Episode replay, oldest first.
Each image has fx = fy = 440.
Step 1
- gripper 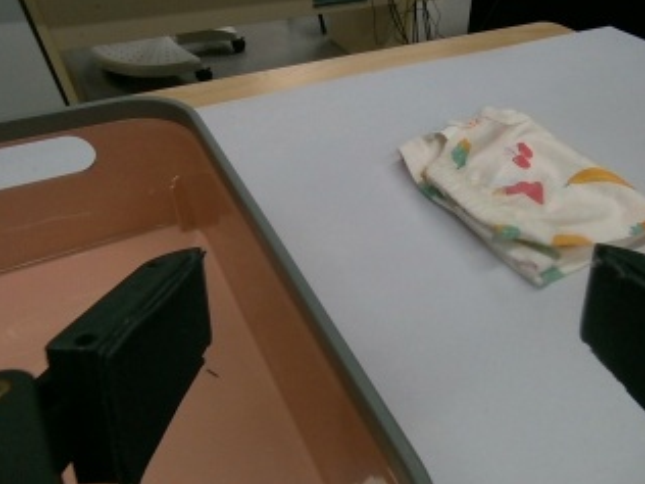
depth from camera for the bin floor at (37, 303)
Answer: Approximately 25.5 cm.
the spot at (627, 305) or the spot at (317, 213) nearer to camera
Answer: The spot at (627, 305).
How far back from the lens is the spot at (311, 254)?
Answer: It's about 28.7 cm away.
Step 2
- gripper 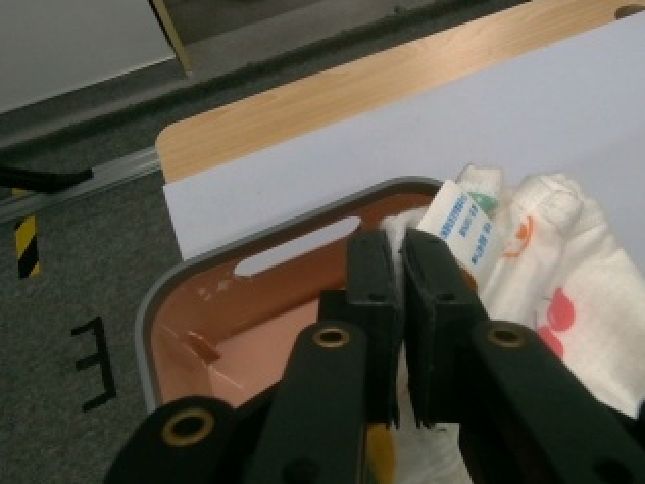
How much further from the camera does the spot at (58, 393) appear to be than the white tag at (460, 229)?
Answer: It's 81.8 cm farther away.
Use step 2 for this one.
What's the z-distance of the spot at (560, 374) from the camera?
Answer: Roughly 6.3 cm.
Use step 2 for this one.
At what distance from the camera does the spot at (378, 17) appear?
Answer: Roughly 147.3 cm from the viewpoint.
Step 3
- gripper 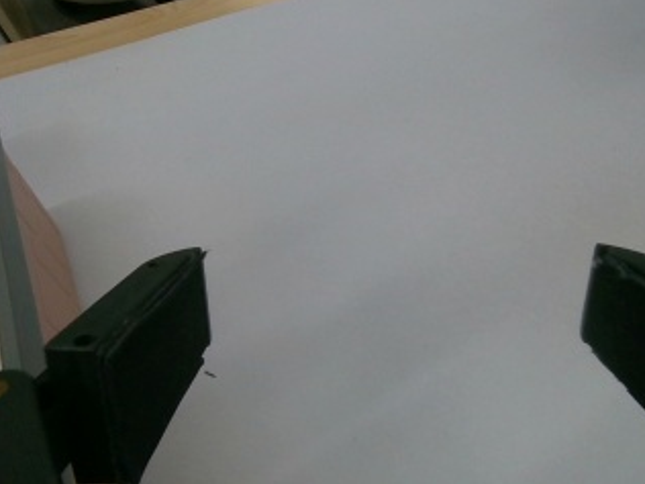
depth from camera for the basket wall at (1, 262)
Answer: Roughly 13.6 cm from the viewpoint.
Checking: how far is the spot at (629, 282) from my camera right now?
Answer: That's 7.5 cm.
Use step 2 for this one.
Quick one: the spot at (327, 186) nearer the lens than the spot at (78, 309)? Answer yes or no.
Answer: Yes.
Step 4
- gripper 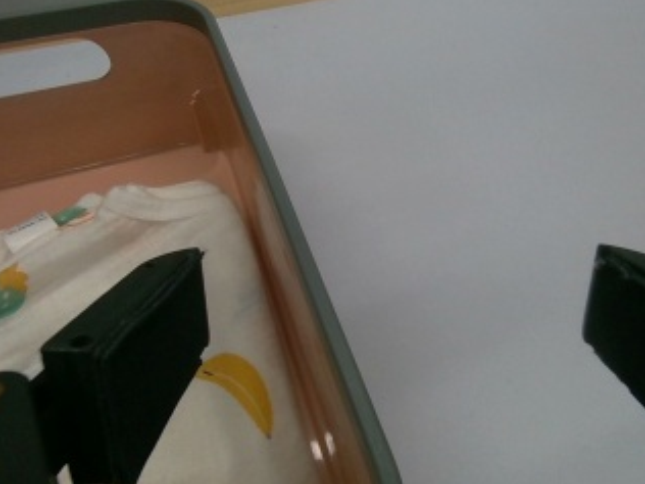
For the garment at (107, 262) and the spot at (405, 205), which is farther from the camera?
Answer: Farther: the spot at (405, 205)
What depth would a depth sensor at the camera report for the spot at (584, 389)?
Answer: It's 18.6 cm away.
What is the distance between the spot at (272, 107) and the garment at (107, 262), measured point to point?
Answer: Best guess: 15.8 cm.
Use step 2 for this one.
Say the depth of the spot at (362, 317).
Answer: That's 8.3 cm.
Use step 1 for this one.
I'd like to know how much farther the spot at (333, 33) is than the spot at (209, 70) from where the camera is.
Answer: 38.6 cm behind.
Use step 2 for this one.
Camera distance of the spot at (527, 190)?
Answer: Somewhere near 16.3 cm.
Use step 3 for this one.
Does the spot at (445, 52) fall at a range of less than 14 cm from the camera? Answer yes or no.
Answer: No.
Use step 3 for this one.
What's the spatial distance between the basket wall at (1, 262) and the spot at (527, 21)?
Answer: Approximately 40.9 cm.
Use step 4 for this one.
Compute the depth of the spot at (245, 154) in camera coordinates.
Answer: Depth: 17.7 cm.
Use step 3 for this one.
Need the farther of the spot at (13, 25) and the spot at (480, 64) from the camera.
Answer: I think the spot at (13, 25).
